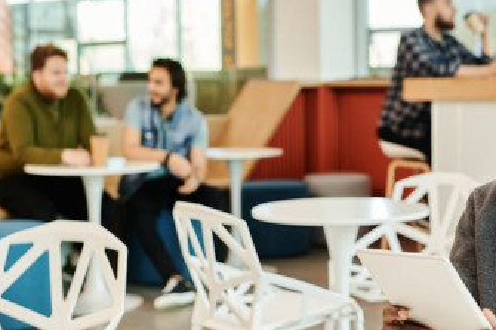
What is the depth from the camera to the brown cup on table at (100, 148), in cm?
562.9
